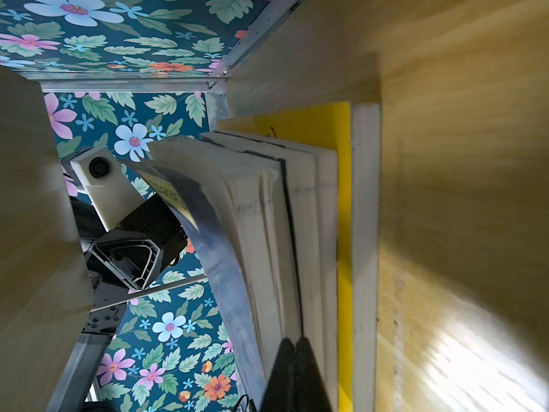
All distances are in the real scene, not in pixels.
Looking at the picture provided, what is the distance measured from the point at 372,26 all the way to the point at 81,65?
2.048ft

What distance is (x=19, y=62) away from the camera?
492 millimetres

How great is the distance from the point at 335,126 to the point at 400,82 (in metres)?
0.02

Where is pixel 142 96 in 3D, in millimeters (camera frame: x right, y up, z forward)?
(-323, 256, 676)

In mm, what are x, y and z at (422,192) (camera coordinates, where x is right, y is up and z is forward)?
(47, 4, 81)

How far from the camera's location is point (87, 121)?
652mm

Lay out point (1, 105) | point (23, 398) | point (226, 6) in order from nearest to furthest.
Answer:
point (23, 398) → point (1, 105) → point (226, 6)

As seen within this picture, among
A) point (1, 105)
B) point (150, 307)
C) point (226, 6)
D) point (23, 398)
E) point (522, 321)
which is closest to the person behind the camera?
point (522, 321)

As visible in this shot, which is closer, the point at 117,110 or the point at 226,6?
the point at 226,6

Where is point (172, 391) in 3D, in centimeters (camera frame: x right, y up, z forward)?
(-31.7, -54.9, 88.0)

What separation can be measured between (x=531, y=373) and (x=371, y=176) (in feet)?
0.21

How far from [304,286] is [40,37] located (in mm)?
498

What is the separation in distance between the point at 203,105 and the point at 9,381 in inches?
26.37

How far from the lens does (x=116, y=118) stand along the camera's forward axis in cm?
66.8

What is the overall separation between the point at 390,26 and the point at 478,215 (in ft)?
0.20

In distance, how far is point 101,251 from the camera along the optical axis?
0.921 ft

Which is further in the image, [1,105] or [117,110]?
[117,110]

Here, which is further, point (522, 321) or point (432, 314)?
point (432, 314)

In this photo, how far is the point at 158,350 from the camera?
0.83 m

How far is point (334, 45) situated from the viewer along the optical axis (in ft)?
0.36

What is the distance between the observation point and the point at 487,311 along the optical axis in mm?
69

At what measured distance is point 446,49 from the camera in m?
0.07

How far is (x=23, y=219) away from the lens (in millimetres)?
186
